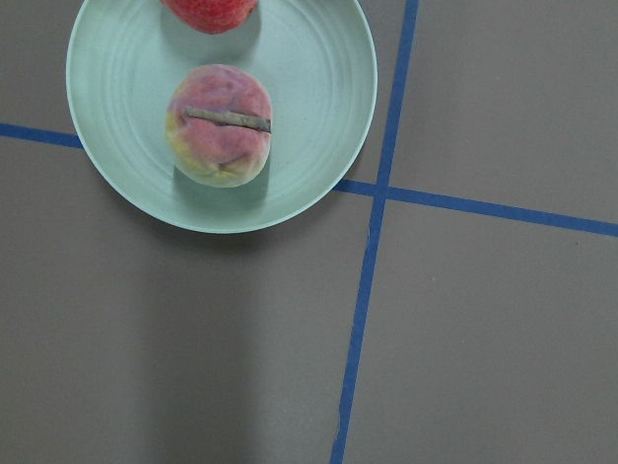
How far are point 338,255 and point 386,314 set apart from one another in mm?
63

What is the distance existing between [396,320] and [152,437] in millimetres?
223

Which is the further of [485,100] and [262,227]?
[485,100]

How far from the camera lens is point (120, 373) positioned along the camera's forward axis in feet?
1.220

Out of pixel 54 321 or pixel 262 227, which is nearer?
pixel 262 227

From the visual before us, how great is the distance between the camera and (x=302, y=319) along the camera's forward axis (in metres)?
0.374

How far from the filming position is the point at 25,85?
0.363m

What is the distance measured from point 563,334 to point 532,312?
0.032 meters

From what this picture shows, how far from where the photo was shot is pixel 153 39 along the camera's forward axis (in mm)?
357

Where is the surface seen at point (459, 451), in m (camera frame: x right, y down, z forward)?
(0.126, 0.183, 0.380)

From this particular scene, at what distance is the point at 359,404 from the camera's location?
37.7 cm

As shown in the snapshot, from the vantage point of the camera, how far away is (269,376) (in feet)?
1.230

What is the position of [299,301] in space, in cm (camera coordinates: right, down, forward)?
(-0.8, 5.7, 37.4)

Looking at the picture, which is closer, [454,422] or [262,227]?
[262,227]

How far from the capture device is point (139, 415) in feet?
1.224

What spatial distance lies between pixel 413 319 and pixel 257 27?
267mm

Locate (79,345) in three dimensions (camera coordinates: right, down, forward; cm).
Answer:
(-18.7, 9.2, 37.0)

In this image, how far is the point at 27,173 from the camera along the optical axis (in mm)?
365

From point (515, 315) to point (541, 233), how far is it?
0.071m

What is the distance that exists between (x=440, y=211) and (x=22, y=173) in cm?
34.1

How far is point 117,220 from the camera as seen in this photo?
0.368 metres
